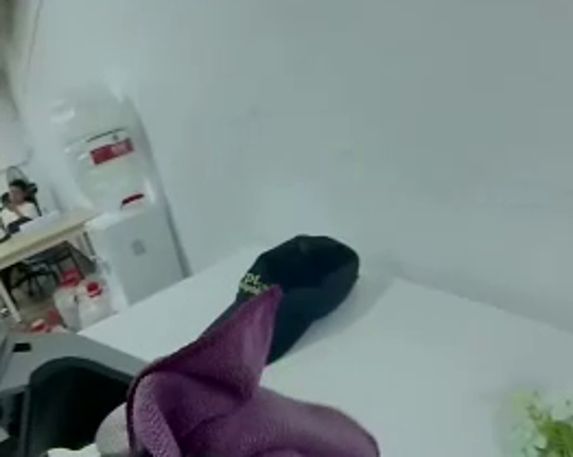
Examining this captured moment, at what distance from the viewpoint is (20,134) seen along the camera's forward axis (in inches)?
141.64

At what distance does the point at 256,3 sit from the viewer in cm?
62.3

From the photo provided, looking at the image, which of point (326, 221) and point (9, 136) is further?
point (9, 136)

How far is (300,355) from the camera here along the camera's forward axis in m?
0.434

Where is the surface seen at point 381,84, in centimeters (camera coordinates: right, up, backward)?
(15.7, 22.8, -53.5)

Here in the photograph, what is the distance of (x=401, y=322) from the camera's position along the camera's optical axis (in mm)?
477

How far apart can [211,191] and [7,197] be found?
3090 mm

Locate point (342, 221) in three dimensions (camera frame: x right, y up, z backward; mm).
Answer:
(112, 14, -690)

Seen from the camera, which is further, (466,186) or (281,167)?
(281,167)

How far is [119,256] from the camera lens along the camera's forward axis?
1.164m

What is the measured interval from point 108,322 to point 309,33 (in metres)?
0.662

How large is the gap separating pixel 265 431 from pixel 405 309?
1.448ft

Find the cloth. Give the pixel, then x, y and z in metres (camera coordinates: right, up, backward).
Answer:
(221,414), at (-0.020, -0.067, -0.105)

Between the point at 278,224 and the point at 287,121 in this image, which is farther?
the point at 278,224

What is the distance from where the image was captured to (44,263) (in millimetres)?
2769

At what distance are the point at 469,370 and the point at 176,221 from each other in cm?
110.2

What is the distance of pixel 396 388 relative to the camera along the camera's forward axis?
14.40 inches

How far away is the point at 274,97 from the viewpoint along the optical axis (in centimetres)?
69.5
